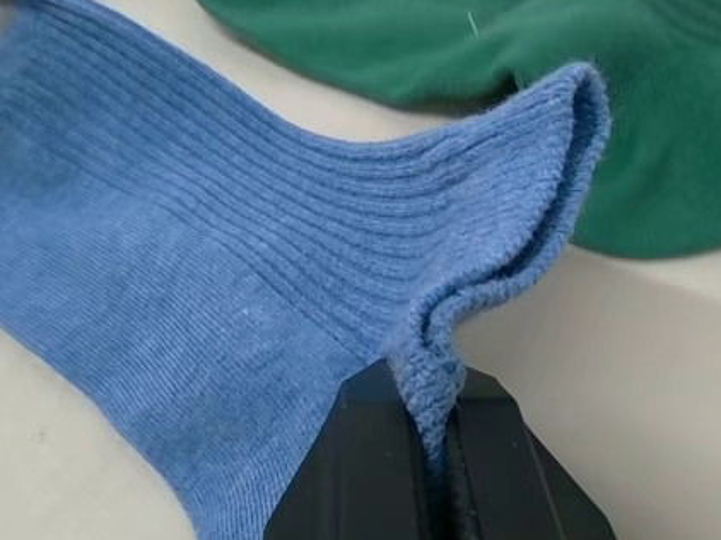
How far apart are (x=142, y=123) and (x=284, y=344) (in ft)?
0.233

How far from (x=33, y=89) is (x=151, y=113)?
0.032 metres

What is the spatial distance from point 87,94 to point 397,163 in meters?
0.084

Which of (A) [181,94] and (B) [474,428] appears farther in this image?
(A) [181,94]

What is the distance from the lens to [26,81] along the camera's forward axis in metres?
0.165

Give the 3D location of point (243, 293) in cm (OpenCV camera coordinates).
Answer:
(-2.3, 0.5, 13.3)

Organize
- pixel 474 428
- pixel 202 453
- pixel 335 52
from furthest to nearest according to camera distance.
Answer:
pixel 335 52 > pixel 202 453 > pixel 474 428

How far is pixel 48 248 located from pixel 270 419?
7.1 centimetres

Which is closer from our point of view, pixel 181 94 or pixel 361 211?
pixel 361 211

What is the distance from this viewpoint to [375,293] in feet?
0.402

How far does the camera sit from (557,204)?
8.4 centimetres

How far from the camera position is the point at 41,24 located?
16.4 cm

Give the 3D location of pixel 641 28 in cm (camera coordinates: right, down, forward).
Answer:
(5.9, -5.1, 14.4)

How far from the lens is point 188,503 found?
4.56 inches

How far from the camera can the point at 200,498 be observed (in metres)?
0.115

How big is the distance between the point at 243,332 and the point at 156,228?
3.7 centimetres

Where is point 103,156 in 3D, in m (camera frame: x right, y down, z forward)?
(-0.061, -0.027, 0.160)

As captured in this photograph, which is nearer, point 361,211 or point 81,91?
point 361,211

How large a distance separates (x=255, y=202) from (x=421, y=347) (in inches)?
3.15

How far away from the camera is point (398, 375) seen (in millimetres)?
76

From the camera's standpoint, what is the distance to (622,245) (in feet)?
0.433

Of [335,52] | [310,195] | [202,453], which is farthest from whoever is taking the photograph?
[335,52]

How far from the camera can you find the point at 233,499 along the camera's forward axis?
0.112 metres
